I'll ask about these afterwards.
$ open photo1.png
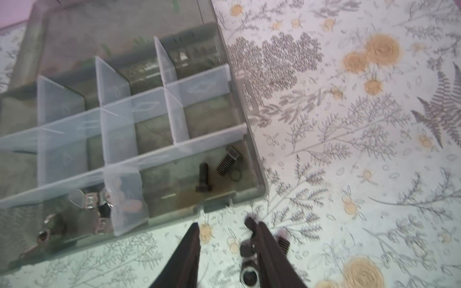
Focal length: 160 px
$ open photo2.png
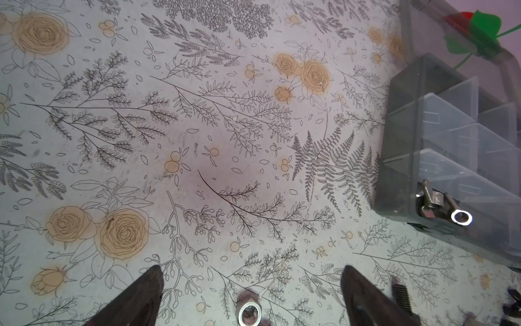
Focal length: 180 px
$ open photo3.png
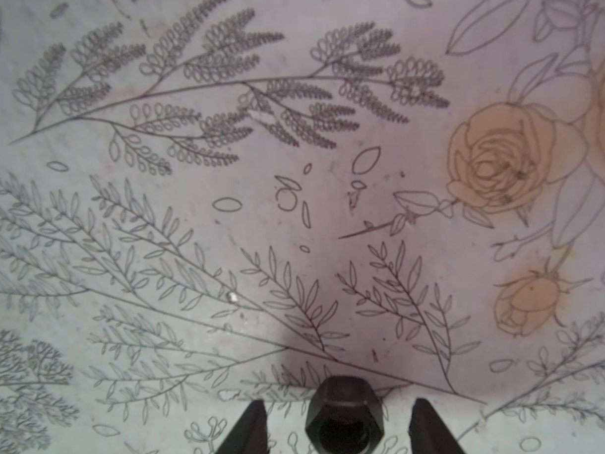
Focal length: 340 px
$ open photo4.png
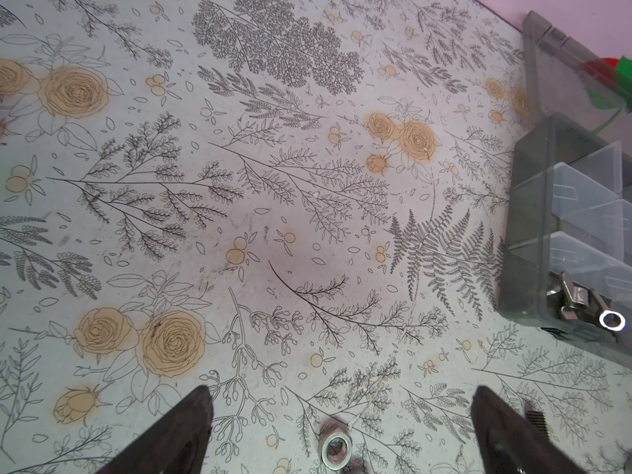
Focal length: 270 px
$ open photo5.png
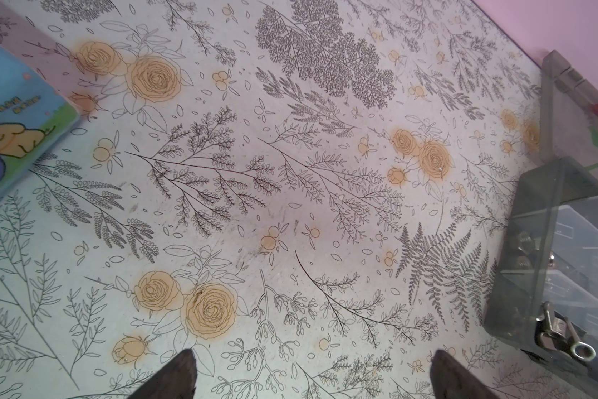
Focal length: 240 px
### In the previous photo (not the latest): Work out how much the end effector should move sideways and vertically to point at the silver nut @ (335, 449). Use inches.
0.2 to the left, then 4.6 down

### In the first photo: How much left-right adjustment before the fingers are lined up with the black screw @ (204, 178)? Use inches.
1.0 to the left

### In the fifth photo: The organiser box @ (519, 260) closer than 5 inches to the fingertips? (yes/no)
No.

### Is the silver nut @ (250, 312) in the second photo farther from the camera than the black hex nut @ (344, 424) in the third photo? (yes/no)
Yes.

